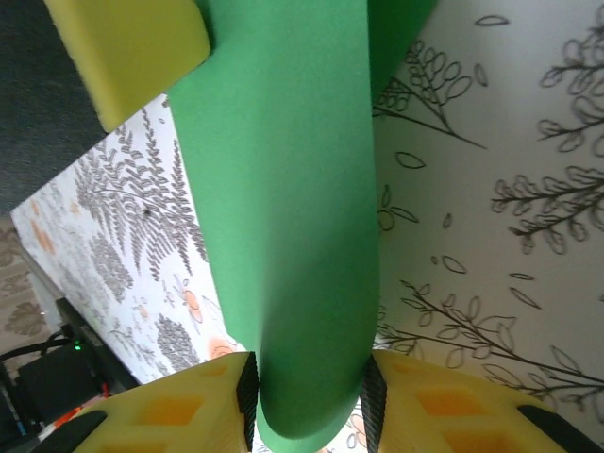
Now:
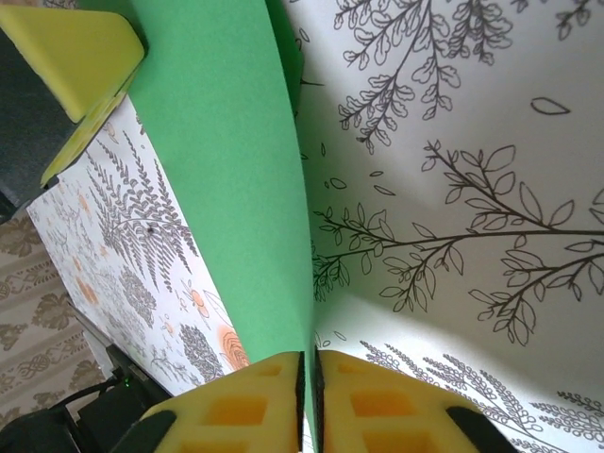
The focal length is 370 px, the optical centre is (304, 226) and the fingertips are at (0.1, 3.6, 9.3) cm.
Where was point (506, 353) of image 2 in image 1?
out of view
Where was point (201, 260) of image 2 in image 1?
[208, 267]
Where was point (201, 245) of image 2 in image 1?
[212, 253]
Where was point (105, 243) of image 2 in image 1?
[78, 201]
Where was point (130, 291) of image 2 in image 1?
[101, 259]
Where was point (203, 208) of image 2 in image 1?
[226, 218]
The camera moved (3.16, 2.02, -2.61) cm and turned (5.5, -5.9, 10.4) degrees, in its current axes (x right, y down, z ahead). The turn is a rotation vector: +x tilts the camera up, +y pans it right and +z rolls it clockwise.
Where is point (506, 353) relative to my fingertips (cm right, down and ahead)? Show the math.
Match in image 1: out of view, so can't triangulate
Depth by eye: about 8.4 cm
Right of the camera = (x - centre x) * depth / focal length = (506 - 304) * 8.4 / 370 = 4.6 cm
Down from the camera = (y - centre y) * depth / focal length = (353 - 226) * 8.4 / 370 = 2.9 cm
Offset = (right, down, depth) - fingertips = (4.6, 2.9, 8.4) - (0.1, 3.6, 9.3) = (4.5, -0.7, -0.9) cm
Is that point where the fingertips would close? maybe
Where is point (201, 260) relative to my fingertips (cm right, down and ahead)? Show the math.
Match in image 1: (208, 267)
Lens distortion: small
With the camera's turn undone = (208, 267) rotated by (-5.5, 5.9, -10.4) degrees = (258, 315)
Shift in x = 258 - 201 = 57 px
Pixels from centre = 258 - 304 = -46 px
Depth = (focal length * move right - pixels from centre * move ahead) / shift = (370 * 3.16 - (-46) * (-2.61)) / 57 = (1169.2 - 120.06) / 57 = 1049.14 / 57 = 18.4 cm
Right of the camera = (x - centre x) * depth / focal length = (201 - 304) * 18.4 / 370 = -5.1 cm
Down from the camera = (y - centre y) * depth / focal length = (260 - 226) * 18.4 / 370 = 1.7 cm
Offset = (right, down, depth) - fingertips = (-5.1, 1.7, 18.4) - (0.1, 3.6, 9.3) = (-5.2, -1.9, 9.1) cm
Is that point where the fingertips would close? no
